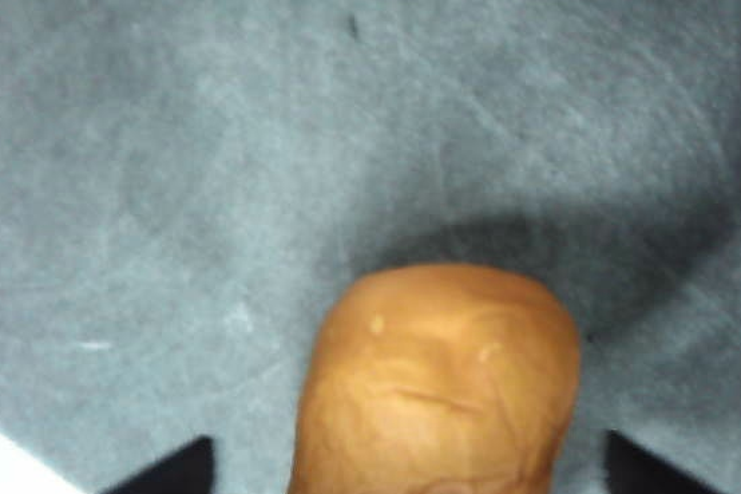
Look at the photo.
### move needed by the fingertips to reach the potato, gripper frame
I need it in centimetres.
0.3 centimetres right, 2.6 centimetres up, 2.5 centimetres back

